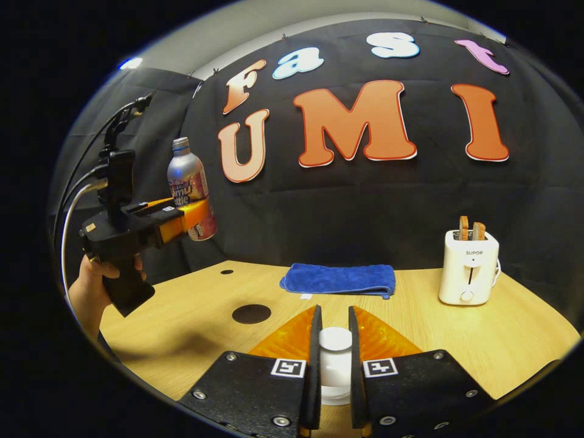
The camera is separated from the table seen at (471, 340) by 15 cm.
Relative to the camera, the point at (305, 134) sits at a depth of 58 cm.
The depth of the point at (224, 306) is 46 cm.
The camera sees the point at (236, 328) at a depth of 35 cm.
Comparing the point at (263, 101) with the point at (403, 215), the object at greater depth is the point at (263, 101).
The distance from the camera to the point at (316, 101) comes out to 55 cm.
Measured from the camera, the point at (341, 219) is 59 cm away.
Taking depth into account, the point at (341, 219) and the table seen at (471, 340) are 51 cm apart.
